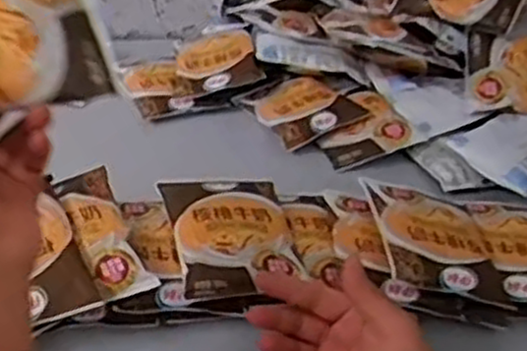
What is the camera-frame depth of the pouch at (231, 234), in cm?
61.8
